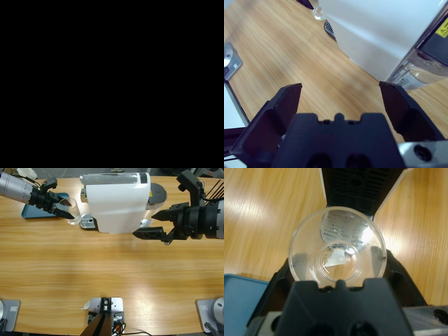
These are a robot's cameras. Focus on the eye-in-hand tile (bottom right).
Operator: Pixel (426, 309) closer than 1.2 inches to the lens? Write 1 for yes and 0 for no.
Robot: 0
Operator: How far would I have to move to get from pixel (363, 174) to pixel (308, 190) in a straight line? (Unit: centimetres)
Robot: 14.5
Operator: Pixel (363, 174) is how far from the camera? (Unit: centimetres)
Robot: 11.3
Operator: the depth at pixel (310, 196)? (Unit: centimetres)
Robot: 21.4
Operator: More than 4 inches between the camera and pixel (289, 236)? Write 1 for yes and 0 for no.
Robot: 1
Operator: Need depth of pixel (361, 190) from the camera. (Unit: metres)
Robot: 0.137
